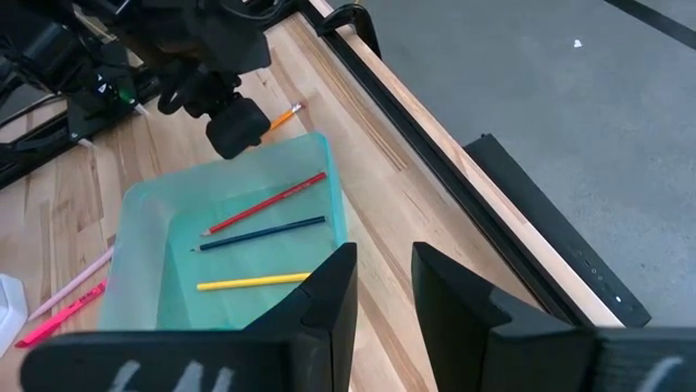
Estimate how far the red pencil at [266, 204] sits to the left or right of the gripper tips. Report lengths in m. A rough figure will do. Left 0.12 metres.
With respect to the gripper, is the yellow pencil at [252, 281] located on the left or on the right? Left.
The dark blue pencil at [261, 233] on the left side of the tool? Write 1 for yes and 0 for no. 1
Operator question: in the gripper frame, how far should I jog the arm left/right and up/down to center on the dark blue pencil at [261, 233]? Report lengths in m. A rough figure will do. Left 0.12 metres, down 0.13 metres.
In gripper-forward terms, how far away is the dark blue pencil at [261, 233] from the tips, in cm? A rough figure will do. 29 centimetres.
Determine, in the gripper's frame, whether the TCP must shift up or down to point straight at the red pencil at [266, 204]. Down.
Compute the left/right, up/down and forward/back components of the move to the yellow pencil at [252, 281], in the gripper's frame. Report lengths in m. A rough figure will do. Left 0.13 metres, down 0.17 metres, forward 0.24 metres.
